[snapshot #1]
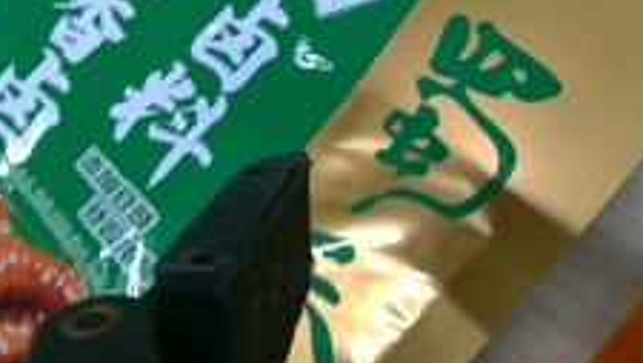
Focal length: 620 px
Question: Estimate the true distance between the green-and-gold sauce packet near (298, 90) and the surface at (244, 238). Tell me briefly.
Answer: Straight line: 3.1 inches.

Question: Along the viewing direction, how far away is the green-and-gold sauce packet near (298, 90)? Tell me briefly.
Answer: Roughly 5.9 inches from the viewpoint.

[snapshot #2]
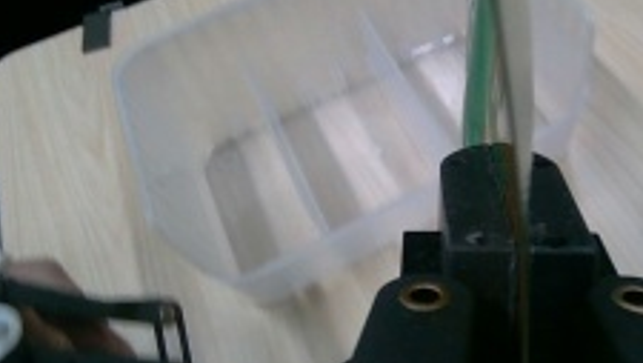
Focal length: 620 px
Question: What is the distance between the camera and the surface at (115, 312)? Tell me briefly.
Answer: About 9.0 inches.

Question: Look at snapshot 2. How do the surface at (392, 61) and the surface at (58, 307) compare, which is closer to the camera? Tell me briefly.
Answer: The nearer one is the surface at (58, 307).

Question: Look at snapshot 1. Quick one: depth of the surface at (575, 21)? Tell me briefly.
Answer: Around 5.0 inches.

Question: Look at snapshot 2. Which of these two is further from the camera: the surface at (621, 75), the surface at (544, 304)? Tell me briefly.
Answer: The surface at (621, 75) is further.

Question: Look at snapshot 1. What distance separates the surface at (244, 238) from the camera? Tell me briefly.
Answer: I'd estimate 3.0 inches.

